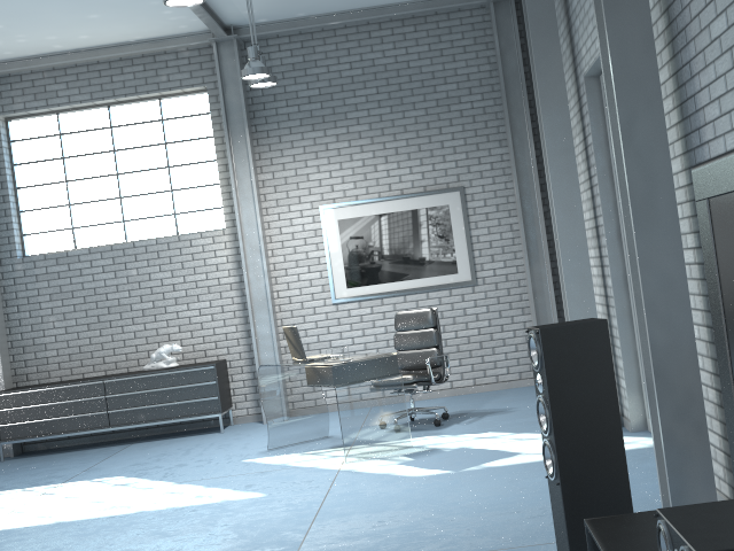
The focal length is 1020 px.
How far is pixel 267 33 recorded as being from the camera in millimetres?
10263

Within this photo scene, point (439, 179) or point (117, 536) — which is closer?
point (117, 536)

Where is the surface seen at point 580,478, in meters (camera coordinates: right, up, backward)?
(0.72, -0.68, -3.41)

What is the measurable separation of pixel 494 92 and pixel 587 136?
10.8ft

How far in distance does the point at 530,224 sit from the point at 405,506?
496 centimetres

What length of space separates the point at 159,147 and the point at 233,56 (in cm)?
129

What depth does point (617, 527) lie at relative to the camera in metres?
2.86

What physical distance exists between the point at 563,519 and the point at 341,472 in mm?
3747

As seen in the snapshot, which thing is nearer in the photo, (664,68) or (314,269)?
(664,68)

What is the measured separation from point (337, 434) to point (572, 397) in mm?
5587

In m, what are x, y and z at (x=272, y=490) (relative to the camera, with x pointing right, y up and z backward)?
(-0.62, -1.41, -6.72)

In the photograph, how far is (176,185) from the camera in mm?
10782

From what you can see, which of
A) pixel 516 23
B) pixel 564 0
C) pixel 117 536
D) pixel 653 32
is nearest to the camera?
pixel 653 32

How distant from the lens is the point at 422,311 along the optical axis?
8833 millimetres

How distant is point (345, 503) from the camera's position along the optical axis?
237 inches

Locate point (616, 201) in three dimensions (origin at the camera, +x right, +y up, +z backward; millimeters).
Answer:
(1727, 512, -6982)

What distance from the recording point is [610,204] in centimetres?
698

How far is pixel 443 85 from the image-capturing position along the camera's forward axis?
34.0 feet

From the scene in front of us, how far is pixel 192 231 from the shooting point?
10765mm

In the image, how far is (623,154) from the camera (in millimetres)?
4426

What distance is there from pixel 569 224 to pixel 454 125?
134 inches

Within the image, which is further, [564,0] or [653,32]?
[564,0]

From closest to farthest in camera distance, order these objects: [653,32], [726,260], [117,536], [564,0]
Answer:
[726,260] → [653,32] → [117,536] → [564,0]
